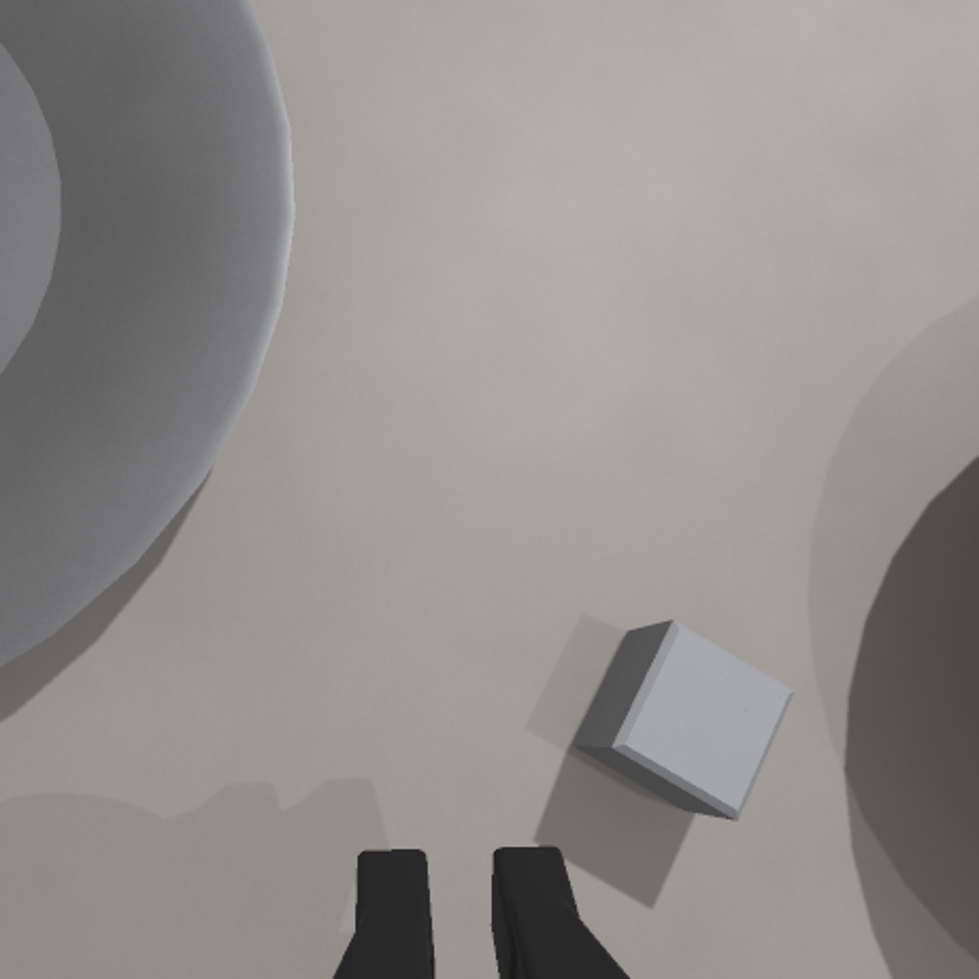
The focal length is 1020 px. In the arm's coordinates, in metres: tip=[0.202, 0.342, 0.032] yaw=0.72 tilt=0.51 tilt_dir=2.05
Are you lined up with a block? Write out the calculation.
Block: pixel (684, 720)
Spot straight below the gripper: (407, 850)
Gap right in the image ~ 0.043 m
Gap up in the image ~ 0.022 m
Image right, in the arm's axes = (cos(yaw), sin(yaw)) = (cos(0.72), sin(0.72)) = (0.752, 0.659)
Image up, in the arm's axes = (-sin(yaw), cos(yaw)) = (-0.659, 0.752)
Move = gap right * image right + gap up * image up = 0.043 * (0.752, 0.659) + 0.022 * (-0.659, 0.752) = (0.018, 0.045) m
New position = tip + move = (0.202, 0.342) + (0.018, 0.045) = (0.220, 0.387) m
Distance to move = sqrt(0.018**2 + 0.045**2) = 0.048 m
Lined up (within 0.02 m)? 0.048 >= 0.02, so no
